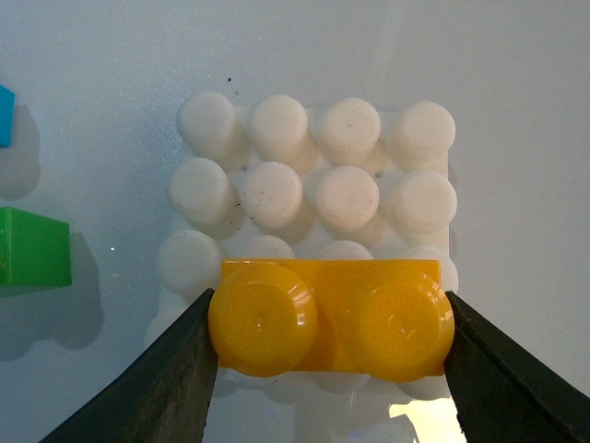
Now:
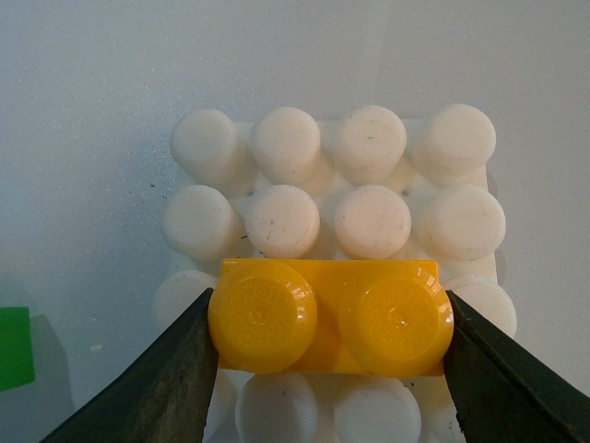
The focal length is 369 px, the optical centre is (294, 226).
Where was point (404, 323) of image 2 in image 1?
moved
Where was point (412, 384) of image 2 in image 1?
hidden
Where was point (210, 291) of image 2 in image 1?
on the gripper
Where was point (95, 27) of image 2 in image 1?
[146, 14]
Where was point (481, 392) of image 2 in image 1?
on the gripper
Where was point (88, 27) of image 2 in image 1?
[141, 13]
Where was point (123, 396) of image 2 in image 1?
on the gripper
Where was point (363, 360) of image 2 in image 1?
moved
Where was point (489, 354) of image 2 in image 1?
on the gripper
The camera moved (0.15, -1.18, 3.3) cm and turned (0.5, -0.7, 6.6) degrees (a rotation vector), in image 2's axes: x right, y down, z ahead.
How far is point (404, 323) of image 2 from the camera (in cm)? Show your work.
Same point in image 1: it moved, so can't triangulate
Estimated depth ≈ 7.9 cm
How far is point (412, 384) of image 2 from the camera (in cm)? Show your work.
Same point in image 1: hidden, so can't triangulate
Estimated depth ≈ 10.6 cm
